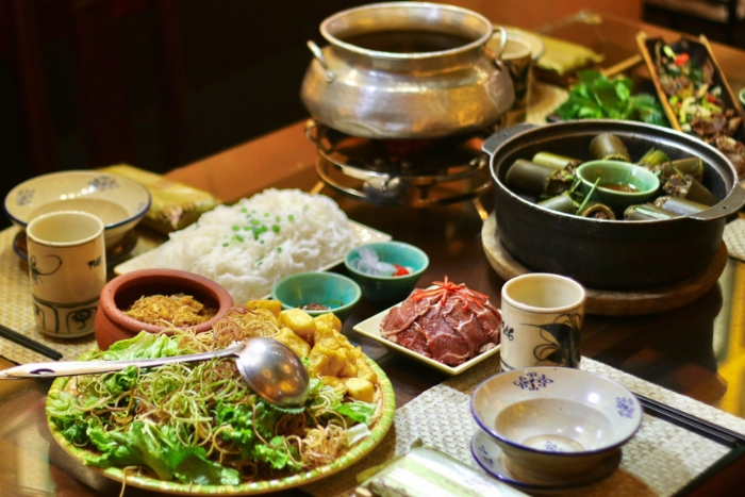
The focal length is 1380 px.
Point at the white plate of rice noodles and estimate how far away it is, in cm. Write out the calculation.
Position in the image: (259, 242)
Edges: (114, 269), (388, 235)
Size in the image = sqrt((388 - 114)**2 + (269 - 235)**2) = 276 px
Physical size ~ 27.0 cm
Distance = focal length * physical size / size in the image = 1380 * 27.0 / 276 = 135.0 cm
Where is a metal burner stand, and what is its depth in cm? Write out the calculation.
Position in the image: (401, 171)
Edges: (316, 161), (491, 178)
Size in the image = sqrt((491 - 316)**2 + (178 - 161)**2) = 176 px
Physical size ~ 18.8 cm
Distance = focal length * physical size / size in the image = 1380 * 18.8 / 176 = 147.4 cm
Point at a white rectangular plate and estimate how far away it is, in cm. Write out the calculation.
Position in the image: (152, 254)
Edges: (114, 267), (388, 235)
Size in the image = sqrt((388 - 114)**2 + (267 - 235)**2) = 276 px
Physical size ~ 27.1 cm
Distance = focal length * physical size / size in the image = 1380 * 27.1 / 276 = 135.5 cm
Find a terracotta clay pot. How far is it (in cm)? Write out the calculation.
Position in the image: (152, 286)
Edges: (96, 314), (221, 286)
Size in the image = sqrt((221 - 96)**2 + (314 - 286)**2) = 128 px
Physical size ~ 11.4 cm
Distance = focal length * physical size / size in the image = 1380 * 11.4 / 128 = 122.9 cm
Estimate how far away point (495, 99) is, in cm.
143.2
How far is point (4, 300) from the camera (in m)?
1.336
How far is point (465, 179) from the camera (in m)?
1.479
